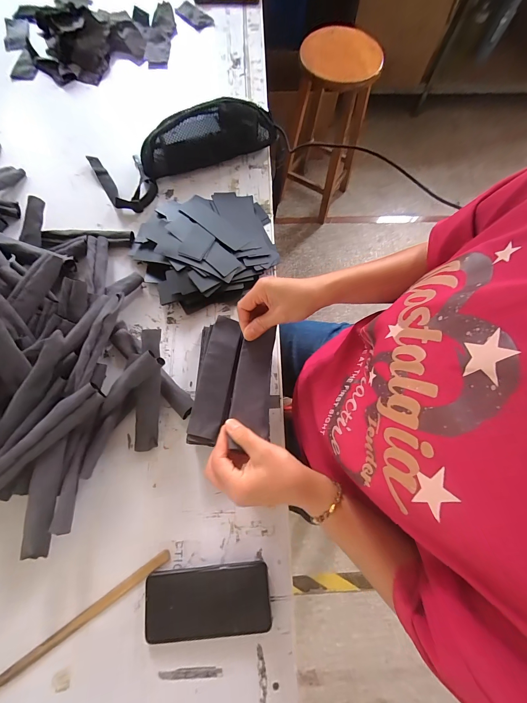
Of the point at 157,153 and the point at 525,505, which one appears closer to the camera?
the point at 525,505

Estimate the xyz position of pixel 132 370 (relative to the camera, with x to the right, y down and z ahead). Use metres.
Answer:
(-0.182, 0.027, 0.414)

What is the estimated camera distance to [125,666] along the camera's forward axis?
1.264ft

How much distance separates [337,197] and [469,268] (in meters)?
1.539

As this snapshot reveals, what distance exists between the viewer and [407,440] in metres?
0.242

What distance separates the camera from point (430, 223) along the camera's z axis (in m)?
1.564

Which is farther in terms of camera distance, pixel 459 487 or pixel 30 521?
pixel 30 521

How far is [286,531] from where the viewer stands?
43.8 cm

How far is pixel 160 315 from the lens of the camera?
53.9 cm

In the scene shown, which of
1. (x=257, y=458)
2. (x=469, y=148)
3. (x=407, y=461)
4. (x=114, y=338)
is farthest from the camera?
(x=469, y=148)

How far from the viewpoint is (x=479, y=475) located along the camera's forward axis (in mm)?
193

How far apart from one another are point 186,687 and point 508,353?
0.531 metres

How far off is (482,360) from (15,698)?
646 mm

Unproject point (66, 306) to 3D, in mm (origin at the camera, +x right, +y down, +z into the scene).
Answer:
(-316, -72, 477)

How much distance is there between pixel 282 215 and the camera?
158.4 centimetres

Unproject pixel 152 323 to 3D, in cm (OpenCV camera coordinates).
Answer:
(-19.8, -5.0, 53.2)

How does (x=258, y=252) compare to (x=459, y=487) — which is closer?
(x=459, y=487)

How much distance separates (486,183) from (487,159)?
0.129m

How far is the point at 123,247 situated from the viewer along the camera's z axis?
0.572 metres

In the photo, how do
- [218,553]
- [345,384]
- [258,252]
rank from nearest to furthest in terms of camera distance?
[345,384] → [218,553] → [258,252]

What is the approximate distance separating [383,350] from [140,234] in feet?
1.593

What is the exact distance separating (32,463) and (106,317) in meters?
0.217

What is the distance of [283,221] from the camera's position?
1.565 m
